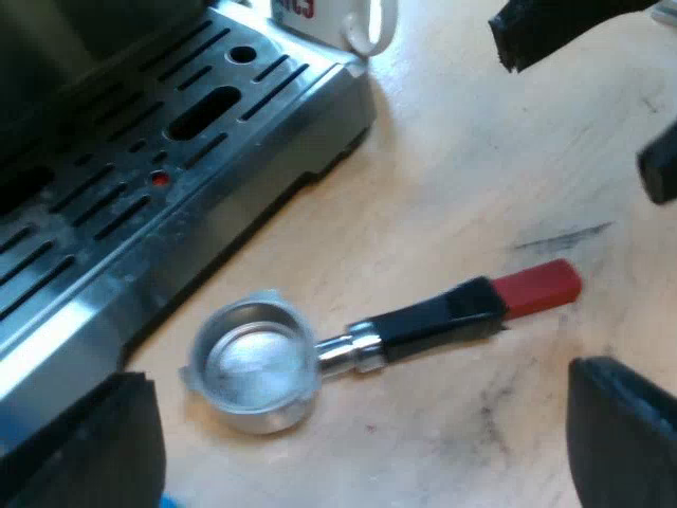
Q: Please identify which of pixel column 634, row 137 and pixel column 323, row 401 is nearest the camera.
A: pixel column 323, row 401
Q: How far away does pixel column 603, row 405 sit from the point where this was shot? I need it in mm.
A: 103
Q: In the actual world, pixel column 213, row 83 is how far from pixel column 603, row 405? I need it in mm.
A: 336
